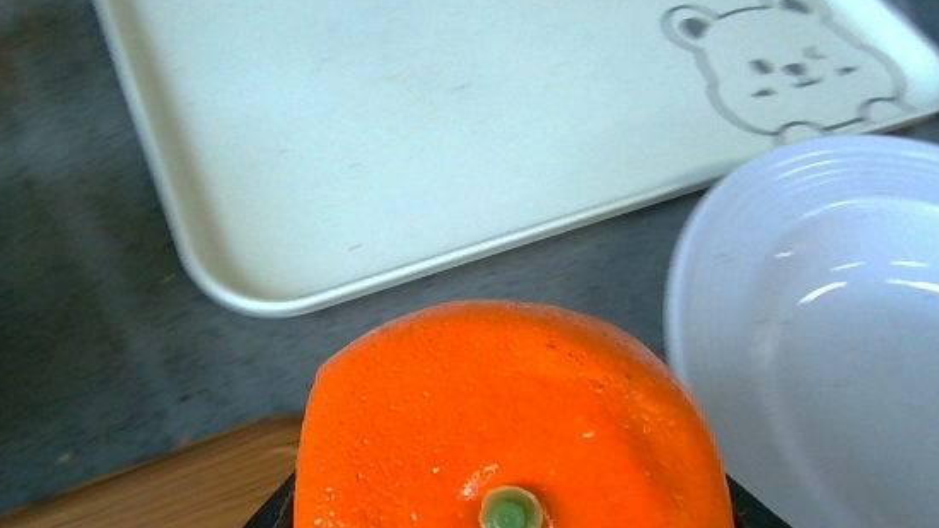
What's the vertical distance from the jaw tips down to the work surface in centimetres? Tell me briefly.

The fingertips are 10.5 cm off the work surface.

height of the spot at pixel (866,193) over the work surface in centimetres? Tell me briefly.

The spot at pixel (866,193) is 2.6 cm above the work surface.

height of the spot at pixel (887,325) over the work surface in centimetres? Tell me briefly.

Relative to the work surface, the height of the spot at pixel (887,325) is 0.0 cm.

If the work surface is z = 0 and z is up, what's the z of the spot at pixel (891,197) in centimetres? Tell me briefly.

The spot at pixel (891,197) is 2.5 cm above the work surface.

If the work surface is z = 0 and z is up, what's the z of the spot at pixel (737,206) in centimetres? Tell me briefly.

Relative to the work surface, the height of the spot at pixel (737,206) is 3.0 cm.

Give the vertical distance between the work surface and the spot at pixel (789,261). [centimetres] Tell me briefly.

The spot at pixel (789,261) is 1.7 cm above the work surface.

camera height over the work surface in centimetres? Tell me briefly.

The camera is 20.2 cm above the work surface.

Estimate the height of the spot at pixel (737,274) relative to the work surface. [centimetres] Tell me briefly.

The spot at pixel (737,274) is 2.7 cm above the work surface.

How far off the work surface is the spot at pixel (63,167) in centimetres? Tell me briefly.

The spot at pixel (63,167) is 0.0 cm above the work surface.

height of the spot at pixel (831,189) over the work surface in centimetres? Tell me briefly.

Relative to the work surface, the height of the spot at pixel (831,189) is 2.7 cm.

